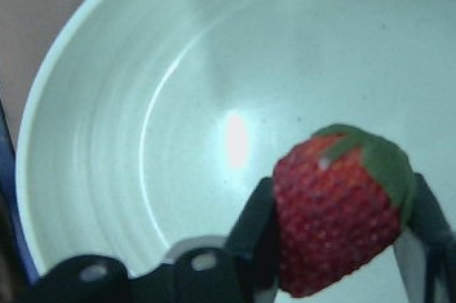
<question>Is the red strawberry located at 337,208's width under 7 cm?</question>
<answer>Yes.</answer>
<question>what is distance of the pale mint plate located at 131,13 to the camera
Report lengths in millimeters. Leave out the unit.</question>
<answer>165</answer>
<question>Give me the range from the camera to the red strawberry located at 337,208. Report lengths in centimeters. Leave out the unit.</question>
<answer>13.1</answer>
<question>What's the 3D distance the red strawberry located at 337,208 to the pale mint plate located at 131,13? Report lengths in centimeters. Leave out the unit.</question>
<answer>7.8</answer>
